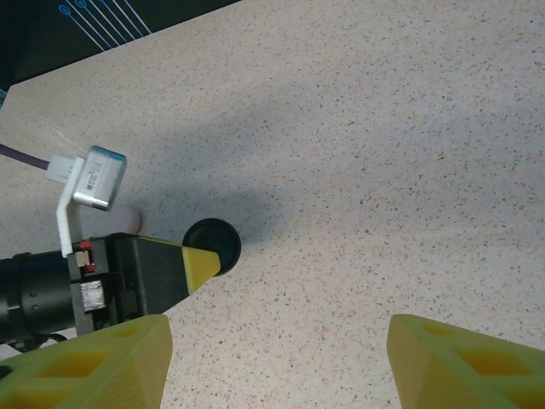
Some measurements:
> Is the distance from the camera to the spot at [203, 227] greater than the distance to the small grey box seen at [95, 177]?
yes
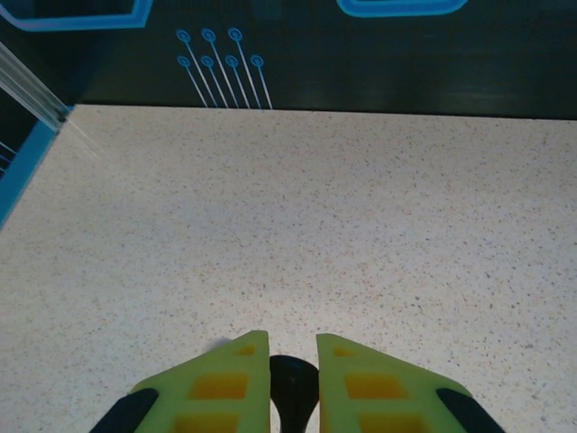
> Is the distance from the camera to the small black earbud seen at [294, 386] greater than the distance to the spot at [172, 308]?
no
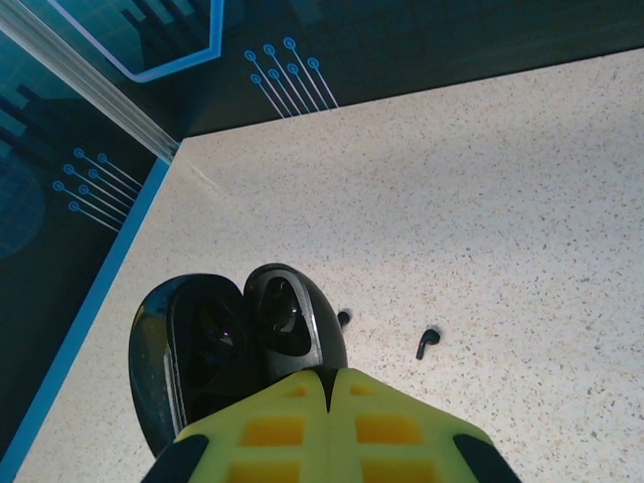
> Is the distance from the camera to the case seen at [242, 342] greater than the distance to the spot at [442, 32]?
no
